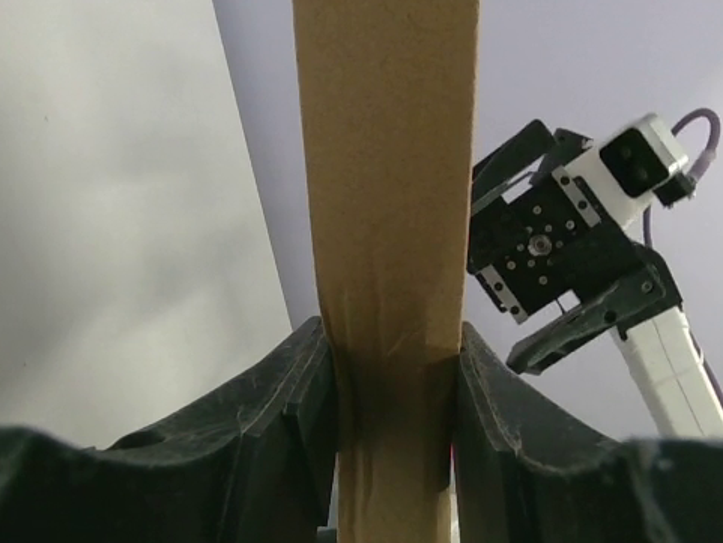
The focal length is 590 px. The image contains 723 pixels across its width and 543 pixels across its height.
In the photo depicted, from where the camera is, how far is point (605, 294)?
0.37 meters

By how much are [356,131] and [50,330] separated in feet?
0.91

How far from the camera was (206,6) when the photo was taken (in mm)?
680

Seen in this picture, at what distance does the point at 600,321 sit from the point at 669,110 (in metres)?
0.48

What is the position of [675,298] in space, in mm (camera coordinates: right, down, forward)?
(249, 22, 446)

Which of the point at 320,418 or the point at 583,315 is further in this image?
the point at 583,315

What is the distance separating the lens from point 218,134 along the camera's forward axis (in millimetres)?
643

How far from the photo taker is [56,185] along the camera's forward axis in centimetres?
34.9

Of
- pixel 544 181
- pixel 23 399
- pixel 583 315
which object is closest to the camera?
pixel 23 399

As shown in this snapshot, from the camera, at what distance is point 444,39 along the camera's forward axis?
0.314 ft

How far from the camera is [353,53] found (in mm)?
98

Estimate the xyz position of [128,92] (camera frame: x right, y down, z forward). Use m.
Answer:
(-0.176, -0.135, 0.457)

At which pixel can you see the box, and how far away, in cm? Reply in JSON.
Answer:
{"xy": [385, 121], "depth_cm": 10.2}

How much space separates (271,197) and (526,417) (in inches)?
29.23

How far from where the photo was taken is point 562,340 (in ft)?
1.15

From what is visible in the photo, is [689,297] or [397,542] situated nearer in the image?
[397,542]

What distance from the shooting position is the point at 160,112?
1.659ft

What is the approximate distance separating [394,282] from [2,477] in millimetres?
85
